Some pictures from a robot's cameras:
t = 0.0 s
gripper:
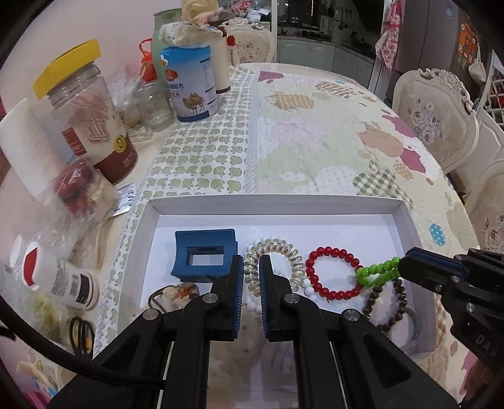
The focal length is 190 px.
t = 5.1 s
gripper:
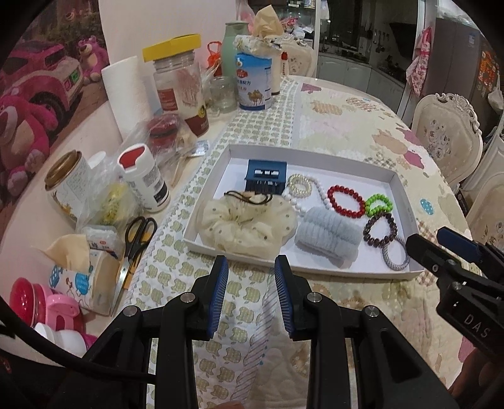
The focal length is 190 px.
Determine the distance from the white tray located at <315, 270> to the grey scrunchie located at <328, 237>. ~4.2cm
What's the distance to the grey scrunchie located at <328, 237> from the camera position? The grey scrunchie located at <328, 237> sits about 21.8cm away.
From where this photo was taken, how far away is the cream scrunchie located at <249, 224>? The cream scrunchie located at <249, 224> sits about 23.7cm away.
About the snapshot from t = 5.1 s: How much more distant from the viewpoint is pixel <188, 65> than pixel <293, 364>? 14.1cm.
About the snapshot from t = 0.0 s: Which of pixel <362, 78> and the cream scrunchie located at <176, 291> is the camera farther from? The more distant is pixel <362, 78>.
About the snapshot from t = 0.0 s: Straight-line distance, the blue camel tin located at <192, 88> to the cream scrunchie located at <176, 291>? Roughly 34.8cm.
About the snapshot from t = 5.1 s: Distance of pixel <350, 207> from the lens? Maybe 28.5cm.
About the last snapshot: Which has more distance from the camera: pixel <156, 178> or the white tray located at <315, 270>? Pixel <156, 178>.
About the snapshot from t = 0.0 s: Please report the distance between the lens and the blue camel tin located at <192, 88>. It's 30.6cm away.
